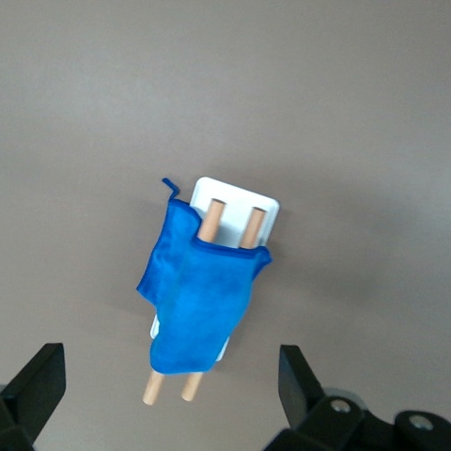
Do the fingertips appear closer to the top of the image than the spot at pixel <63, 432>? Yes.
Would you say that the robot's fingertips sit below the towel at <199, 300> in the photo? Yes.
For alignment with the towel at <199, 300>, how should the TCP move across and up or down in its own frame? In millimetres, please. It's 15 millimetres right and 26 millimetres down.
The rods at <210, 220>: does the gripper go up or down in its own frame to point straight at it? Go up.
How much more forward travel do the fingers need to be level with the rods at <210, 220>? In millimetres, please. Around 183 millimetres forward.
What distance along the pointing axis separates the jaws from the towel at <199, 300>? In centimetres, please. 19.8 centimetres from the fingertips.
